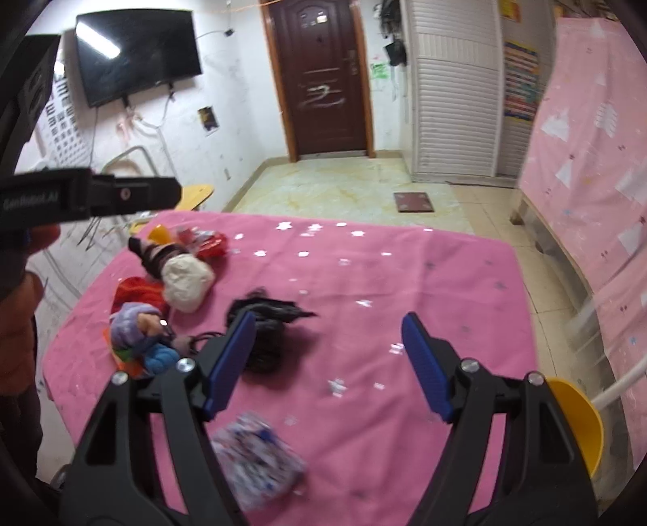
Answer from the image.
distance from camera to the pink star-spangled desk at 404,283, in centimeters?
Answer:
21.6 cm
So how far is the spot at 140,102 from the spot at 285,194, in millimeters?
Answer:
1356 mm
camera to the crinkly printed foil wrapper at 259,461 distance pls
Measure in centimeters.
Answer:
10.0 cm
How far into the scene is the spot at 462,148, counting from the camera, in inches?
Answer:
63.6 in
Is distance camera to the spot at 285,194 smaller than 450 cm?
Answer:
Yep
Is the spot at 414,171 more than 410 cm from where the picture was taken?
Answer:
Nope
